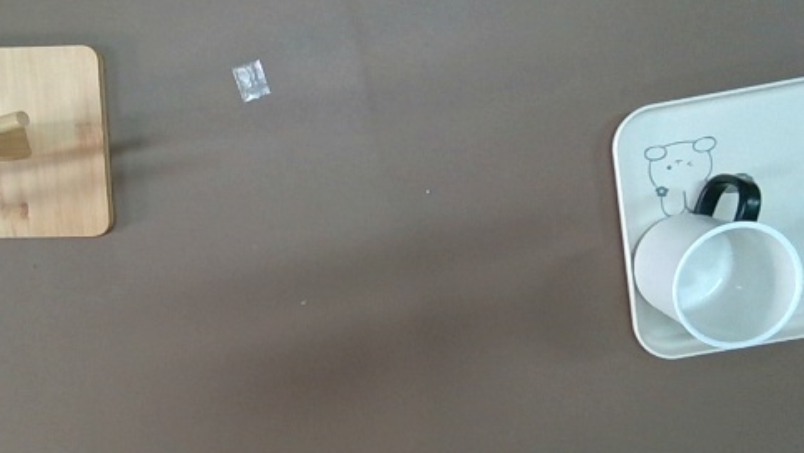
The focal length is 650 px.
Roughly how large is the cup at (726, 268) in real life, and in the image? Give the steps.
Physical size ≈ 9.5 cm
Edge pixels: (669, 316), (774, 230)
Size in pixels = √((774 − 669)² + (316 − 230)²) = 136 px
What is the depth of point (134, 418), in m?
0.584
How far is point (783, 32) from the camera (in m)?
0.521
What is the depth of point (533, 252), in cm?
55.3
